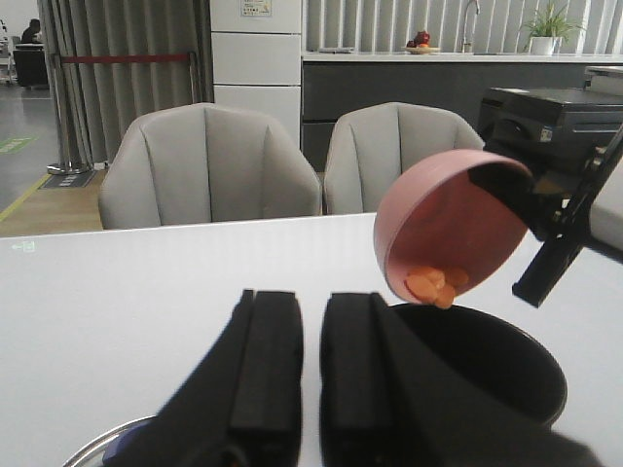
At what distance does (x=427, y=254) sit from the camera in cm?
39.4

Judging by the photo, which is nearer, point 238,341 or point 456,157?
point 238,341

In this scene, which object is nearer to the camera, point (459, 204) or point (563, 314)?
point (459, 204)

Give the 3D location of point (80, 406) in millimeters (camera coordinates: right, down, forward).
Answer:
(-219, 184, 455)

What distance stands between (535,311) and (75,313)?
1.921ft

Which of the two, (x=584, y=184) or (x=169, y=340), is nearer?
(x=584, y=184)

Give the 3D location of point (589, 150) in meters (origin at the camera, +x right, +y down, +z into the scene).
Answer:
(0.179, -0.040, 0.311)

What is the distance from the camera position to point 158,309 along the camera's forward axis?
0.611m

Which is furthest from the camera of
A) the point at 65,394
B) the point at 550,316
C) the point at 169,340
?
the point at 550,316

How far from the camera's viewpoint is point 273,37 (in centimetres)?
300.9

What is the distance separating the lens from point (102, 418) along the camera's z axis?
442 mm

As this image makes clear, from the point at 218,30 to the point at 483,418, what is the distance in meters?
3.167

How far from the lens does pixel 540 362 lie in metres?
0.393

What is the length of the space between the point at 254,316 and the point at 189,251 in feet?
2.279

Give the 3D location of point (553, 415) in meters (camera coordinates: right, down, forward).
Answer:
(0.167, 0.142, 0.334)

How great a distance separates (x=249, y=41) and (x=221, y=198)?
2133 mm

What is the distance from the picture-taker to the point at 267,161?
112.7cm

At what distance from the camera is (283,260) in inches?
29.47

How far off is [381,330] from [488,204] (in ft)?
0.988

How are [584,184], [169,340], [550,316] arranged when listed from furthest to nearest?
[550,316] > [169,340] > [584,184]

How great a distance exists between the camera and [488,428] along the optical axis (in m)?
0.067

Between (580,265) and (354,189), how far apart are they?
1.800 ft

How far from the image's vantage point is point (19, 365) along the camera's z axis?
1.668 ft
